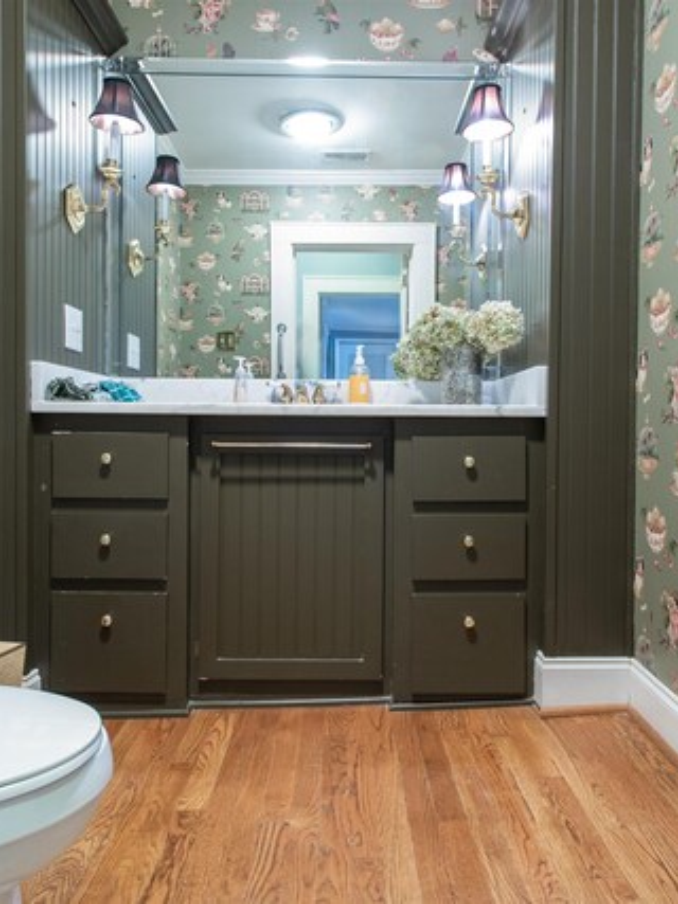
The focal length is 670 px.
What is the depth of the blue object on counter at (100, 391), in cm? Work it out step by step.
Edge pixels: (45, 392), (142, 395)
Real size ≈ 28.0 cm
Size in the image = sqrt((142 - 45)^2 + (395 - 392)^2) = 97 px
Distance = focal length * real size / size in the image = 670 * 28.0 / 97 = 193.4 cm
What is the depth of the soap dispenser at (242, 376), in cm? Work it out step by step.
Edge pixels: (243, 357), (242, 402)
Real size ≈ 15.4 cm
Size in the image = sqrt((243 - 242)^2 + (402 - 357)^2) = 45 px
Distance = focal length * real size / size in the image = 670 * 15.4 / 45 = 229.3 cm
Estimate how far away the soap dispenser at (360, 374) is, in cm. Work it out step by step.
Edge pixels: (359, 345), (359, 404)
Real size ≈ 19.9 cm
Size in the image = 404 - 345 = 59 px
Distance = focal length * real size / size in the image = 670 * 19.9 / 59 = 226.0 cm
